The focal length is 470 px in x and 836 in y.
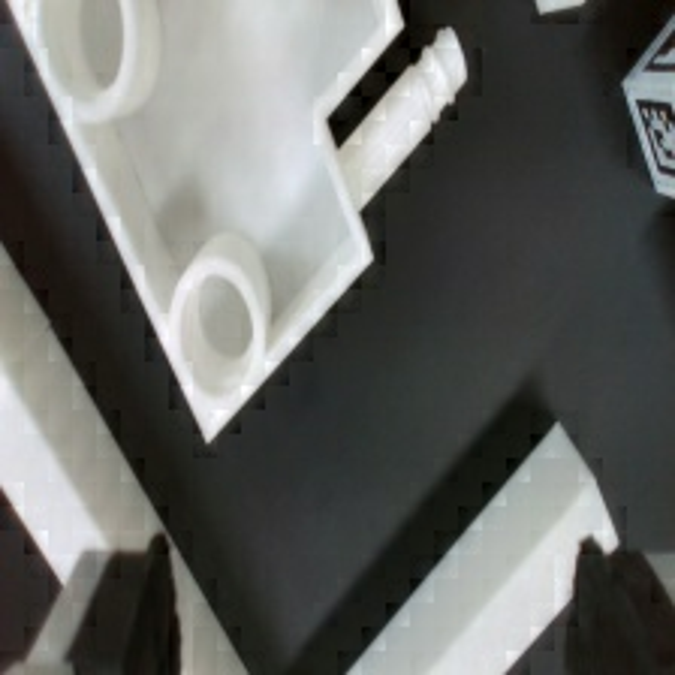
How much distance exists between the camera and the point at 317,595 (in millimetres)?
217

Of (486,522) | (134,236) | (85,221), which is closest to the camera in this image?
(134,236)

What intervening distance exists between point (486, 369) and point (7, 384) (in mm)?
183

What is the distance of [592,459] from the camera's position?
0.212 metres

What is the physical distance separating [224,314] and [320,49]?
70 millimetres

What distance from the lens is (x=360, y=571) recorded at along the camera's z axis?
21.6 cm

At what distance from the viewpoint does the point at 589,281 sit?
0.198m

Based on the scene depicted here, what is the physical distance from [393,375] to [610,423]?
0.097 m

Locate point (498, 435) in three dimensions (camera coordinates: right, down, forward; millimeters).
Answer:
(68, 25, 208)

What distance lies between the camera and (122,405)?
0.199m

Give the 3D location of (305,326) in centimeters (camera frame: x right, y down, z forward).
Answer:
(-1.3, -0.1, 16.8)

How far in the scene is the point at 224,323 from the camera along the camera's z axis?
0.633 feet

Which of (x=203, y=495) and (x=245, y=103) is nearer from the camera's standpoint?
(x=245, y=103)

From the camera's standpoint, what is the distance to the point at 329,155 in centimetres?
15.8

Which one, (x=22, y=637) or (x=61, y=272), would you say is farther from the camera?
(x=22, y=637)

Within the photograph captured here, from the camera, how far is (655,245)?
7.75 inches

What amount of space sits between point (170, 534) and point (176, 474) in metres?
0.017

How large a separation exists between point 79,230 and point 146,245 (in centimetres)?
3.6

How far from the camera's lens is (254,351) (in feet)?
0.558

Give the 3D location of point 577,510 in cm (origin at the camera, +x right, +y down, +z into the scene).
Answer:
(8.9, 3.8, 18.1)

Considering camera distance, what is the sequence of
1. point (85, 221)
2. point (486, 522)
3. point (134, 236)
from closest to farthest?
1. point (134, 236)
2. point (85, 221)
3. point (486, 522)
